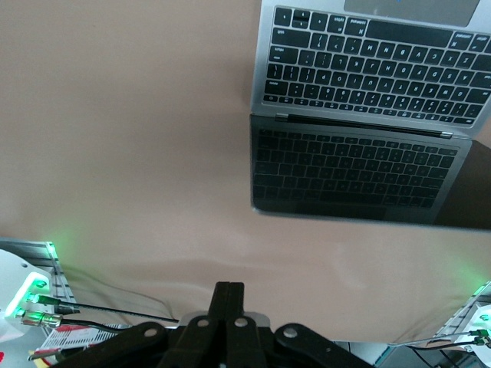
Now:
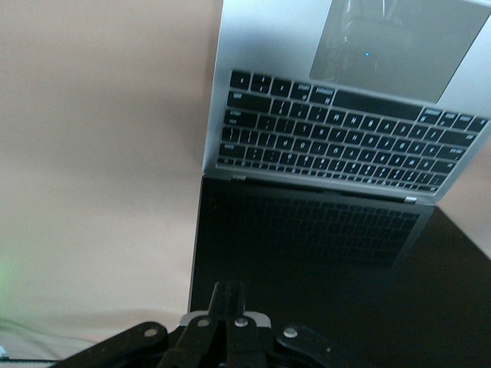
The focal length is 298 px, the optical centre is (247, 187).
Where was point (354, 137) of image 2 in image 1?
[388, 68]
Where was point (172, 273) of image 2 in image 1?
[221, 220]
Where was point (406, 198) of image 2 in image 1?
[443, 133]
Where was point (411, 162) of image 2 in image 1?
[445, 92]
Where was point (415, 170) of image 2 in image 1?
[449, 101]
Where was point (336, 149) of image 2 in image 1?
[371, 82]
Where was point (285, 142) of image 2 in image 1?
[324, 77]
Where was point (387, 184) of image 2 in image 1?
[422, 117]
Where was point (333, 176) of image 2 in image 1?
[369, 110]
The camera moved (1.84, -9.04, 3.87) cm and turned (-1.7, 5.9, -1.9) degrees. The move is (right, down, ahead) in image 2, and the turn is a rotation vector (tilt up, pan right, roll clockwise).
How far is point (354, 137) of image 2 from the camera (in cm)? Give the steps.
Match in image 1: (388, 68)
Lens distortion: small
With the camera's turn undone = (388, 68) rotated by (1.7, -5.9, 1.9) degrees = (357, 67)
Disparity in y = 67 - 137 = -70 px
Pixels from centre = 67 - 187 = -120 px
Depth = (focal length × move down - pixels from centre × move ahead) / disparity = (298 × (-9.04) - (-120) × 3.87) / (-70) = (-2693.92 - (-464.4)) / (-70) = -2229.52 / (-70) = 31.9 cm
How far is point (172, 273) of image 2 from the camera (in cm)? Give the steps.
Match in image 1: (221, 220)
Lens distortion: small
With the camera's turn undone = (221, 220) rotated by (1.7, -5.9, 1.9) degrees = (189, 210)
Disparity in y = 210 - 273 = -63 px
Pixels from centre = 210 - 187 = 23 px
Depth = (focal length × move down - pixels from centre × move ahead) / disparity = (298 × (-9.04) - 23 × 3.87) / (-63) = (-2693.92 - 89.01) / (-63) = -2782.93 / (-63) = 44.2 cm
